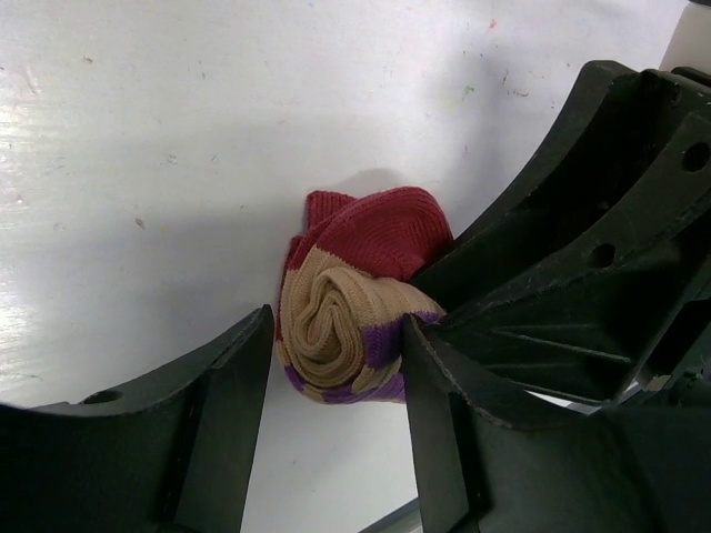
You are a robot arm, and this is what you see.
depth at pixel x=190, y=203: 15.4 centimetres.
pixel x=283, y=83 range from camera: 16.7 centimetres.
pixel x=120, y=93 camera distance: 13.8 centimetres.
pixel x=51, y=172 distance from lens: 13.0 centimetres.
pixel x=261, y=426 camera depth: 18.1 centimetres.
which nearer pixel x=603, y=359 vs pixel x=593, y=263: Pixel x=593, y=263.
real distance pixel x=283, y=83 to pixel x=120, y=93: 5.8 centimetres.
